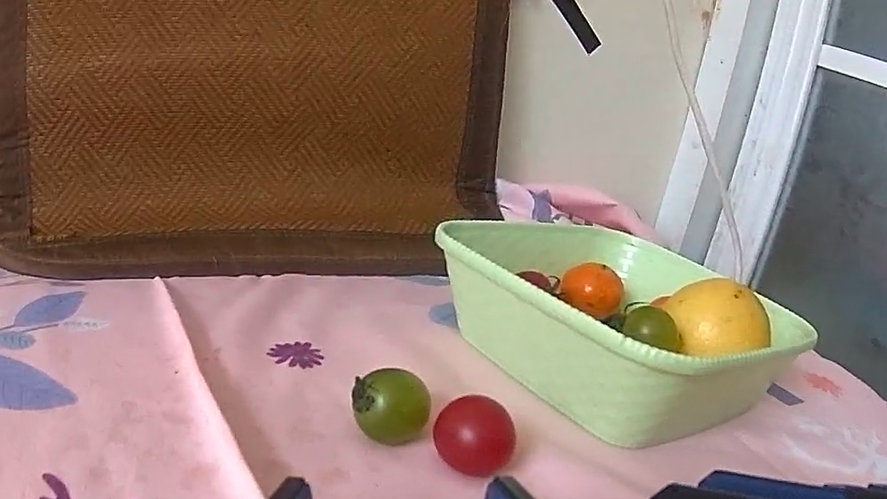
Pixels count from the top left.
Is a rightward move in the image the correct choice for getting from the big yellow fruit at (721,318) to the green fruit at (389,399)? No
If this photo were rotated 90 degrees counterclockwise, would the green basket at (637,395) end up nearer the top or bottom? Top
If this image were projected onto a thin translucent screen, which side of the big yellow fruit at (721,318) would the green fruit at (389,399) seem to be on, right or left, to someone standing beside the projector? Left
